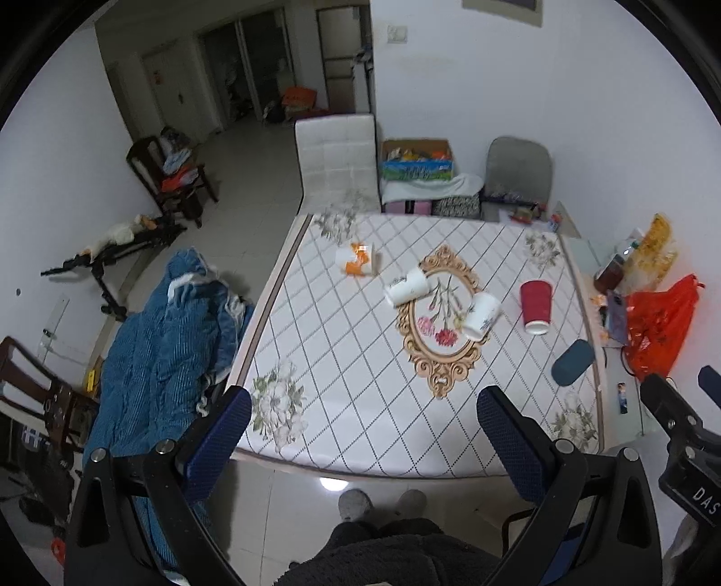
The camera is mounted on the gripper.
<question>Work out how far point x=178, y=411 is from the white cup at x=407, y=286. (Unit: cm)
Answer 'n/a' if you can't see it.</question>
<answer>95.6 centimeters</answer>
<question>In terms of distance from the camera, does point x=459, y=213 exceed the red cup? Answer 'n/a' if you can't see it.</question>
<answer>Yes</answer>
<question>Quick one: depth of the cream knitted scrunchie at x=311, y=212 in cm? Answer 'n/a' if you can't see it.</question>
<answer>n/a</answer>
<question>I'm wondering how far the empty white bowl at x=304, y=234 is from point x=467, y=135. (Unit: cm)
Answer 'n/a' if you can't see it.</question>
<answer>n/a</answer>
